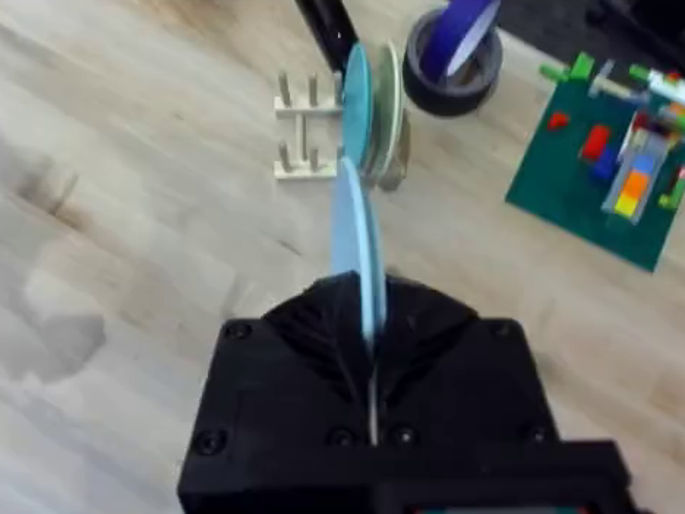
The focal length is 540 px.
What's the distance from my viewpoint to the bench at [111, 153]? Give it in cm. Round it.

53

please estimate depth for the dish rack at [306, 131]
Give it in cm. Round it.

54

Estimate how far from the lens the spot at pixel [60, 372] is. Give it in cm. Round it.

49

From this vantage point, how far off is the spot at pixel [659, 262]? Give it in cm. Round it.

51

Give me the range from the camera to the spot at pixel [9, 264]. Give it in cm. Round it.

51

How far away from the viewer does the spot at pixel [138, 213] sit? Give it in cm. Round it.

52

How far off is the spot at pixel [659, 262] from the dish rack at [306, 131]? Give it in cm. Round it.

37

